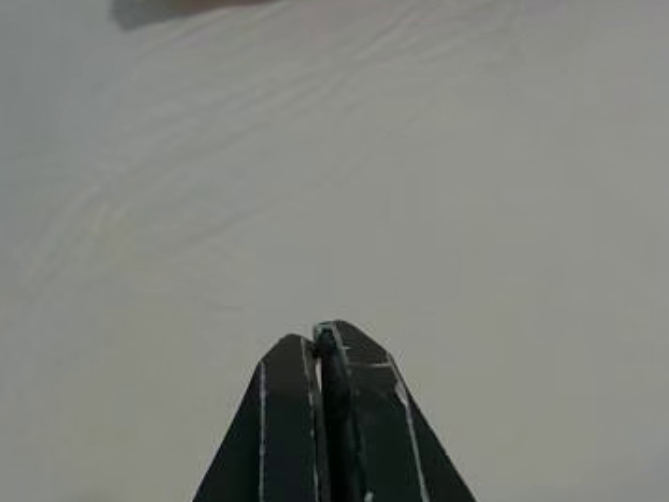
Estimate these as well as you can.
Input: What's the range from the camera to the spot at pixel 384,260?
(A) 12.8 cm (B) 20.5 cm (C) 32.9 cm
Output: (C) 32.9 cm
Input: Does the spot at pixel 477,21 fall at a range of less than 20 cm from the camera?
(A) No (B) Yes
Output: (A) No
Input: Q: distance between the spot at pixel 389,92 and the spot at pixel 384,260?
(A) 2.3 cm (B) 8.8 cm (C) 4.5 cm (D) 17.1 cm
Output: (B) 8.8 cm
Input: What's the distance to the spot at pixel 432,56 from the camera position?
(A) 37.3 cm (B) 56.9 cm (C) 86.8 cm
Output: (A) 37.3 cm
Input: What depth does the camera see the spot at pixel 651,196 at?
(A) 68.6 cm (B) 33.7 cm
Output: (B) 33.7 cm
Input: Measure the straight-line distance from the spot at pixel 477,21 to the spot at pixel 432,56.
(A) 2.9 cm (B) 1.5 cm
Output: (A) 2.9 cm
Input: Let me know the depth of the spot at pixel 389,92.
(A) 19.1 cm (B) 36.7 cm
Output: (B) 36.7 cm
